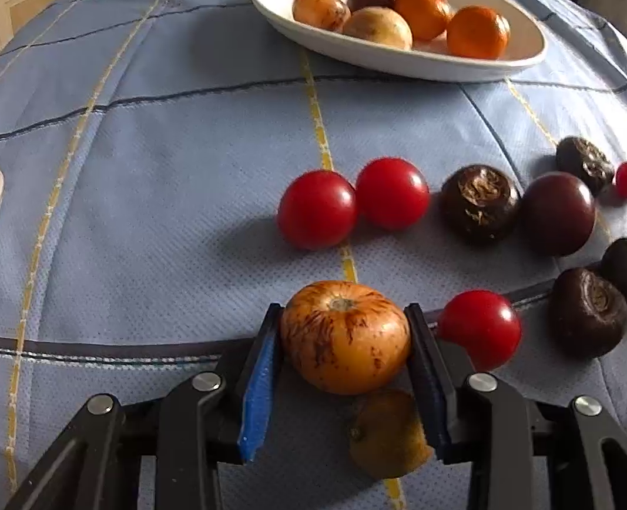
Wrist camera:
The point at (410,84) — depth?
Around 8.5 in.
The point at (618,202) — depth?
Around 6.7 in.
The point at (378,469) — depth?
Around 3.7 in.
The point at (211,52) — depth?
Around 9.3 in.
The point at (111,289) — depth?
Around 5.5 in.
The point at (558,395) — depth?
Around 4.5 in.
Please tell me the depth of the point at (138,300) as seen from the camera.
Around 5.5 in.
